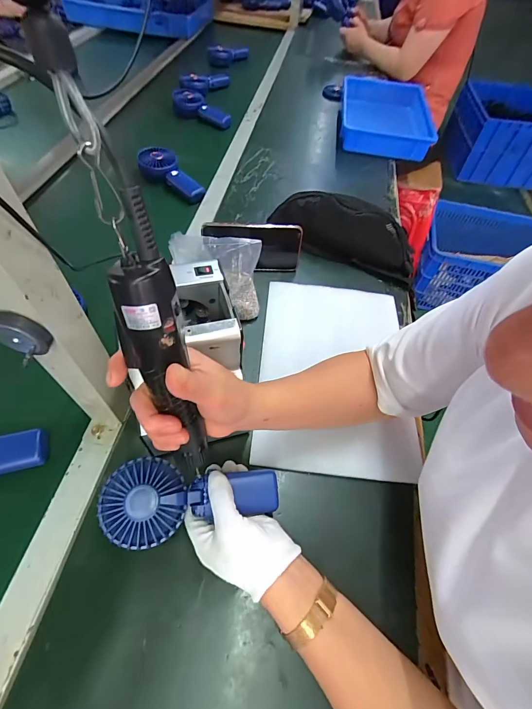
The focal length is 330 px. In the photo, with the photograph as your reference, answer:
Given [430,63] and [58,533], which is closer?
[58,533]

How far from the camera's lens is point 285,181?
799 mm

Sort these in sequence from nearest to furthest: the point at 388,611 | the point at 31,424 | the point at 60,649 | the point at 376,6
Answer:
1. the point at 60,649
2. the point at 388,611
3. the point at 31,424
4. the point at 376,6

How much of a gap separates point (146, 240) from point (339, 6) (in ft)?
5.433

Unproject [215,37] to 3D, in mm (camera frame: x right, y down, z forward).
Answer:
(-202, -1262, 1313)

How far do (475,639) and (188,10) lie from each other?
1.847 m

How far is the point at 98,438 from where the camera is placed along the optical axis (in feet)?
1.349

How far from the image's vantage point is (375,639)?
0.295 m

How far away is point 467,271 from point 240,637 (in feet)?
4.736

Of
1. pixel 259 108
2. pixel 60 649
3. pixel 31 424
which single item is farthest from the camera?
pixel 259 108

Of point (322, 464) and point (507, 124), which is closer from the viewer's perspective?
point (322, 464)

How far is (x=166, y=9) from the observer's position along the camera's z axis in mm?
1198

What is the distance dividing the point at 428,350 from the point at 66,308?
32.6 cm

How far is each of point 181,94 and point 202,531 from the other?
1.067 metres

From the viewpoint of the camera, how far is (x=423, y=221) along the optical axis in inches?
48.22

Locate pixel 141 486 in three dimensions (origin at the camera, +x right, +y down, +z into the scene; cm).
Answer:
(-12.3, 13.1, 32.8)

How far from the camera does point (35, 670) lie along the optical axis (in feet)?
0.972

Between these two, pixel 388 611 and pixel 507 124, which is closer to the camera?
pixel 388 611

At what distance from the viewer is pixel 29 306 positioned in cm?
23.8

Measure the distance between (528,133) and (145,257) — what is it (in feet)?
8.155

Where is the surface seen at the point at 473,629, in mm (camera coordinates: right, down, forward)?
(131, 174, 208)

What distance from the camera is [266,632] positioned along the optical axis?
12.92 inches

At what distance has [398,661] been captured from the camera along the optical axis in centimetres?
28.9
